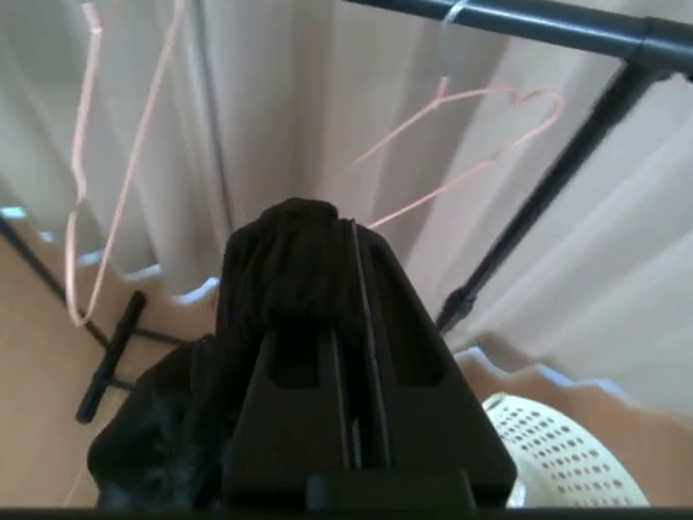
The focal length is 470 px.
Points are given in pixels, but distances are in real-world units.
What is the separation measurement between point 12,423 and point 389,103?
4.301 feet

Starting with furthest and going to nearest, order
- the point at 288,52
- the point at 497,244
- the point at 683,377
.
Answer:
1. the point at 683,377
2. the point at 288,52
3. the point at 497,244

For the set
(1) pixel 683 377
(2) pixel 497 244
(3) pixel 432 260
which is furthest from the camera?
(1) pixel 683 377

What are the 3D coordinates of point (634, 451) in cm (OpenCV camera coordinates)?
(82.6, 55.1, 142.0)

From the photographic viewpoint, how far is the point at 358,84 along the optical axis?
71.7cm

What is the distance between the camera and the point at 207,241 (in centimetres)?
130.4

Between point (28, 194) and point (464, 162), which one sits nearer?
point (464, 162)

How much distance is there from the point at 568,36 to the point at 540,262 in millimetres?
749

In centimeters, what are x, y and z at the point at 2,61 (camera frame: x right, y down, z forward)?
(-64.8, -37.5, 82.9)

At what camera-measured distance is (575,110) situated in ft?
2.307

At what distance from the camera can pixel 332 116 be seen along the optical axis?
0.760 metres

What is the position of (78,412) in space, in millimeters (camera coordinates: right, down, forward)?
(-746, 427, 1252)

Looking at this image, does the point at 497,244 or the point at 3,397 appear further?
the point at 3,397

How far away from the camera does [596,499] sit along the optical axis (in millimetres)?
1143

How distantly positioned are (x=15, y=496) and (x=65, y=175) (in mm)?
841

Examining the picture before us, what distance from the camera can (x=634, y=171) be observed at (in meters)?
0.728

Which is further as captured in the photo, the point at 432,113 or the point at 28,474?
the point at 28,474

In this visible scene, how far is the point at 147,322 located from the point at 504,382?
1115 millimetres

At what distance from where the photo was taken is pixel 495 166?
83.5 cm

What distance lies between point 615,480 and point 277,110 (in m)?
1.071

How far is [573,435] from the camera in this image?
3.700 ft

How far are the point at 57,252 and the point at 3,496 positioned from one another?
2.438 ft

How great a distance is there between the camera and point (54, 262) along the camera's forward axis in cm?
148.7
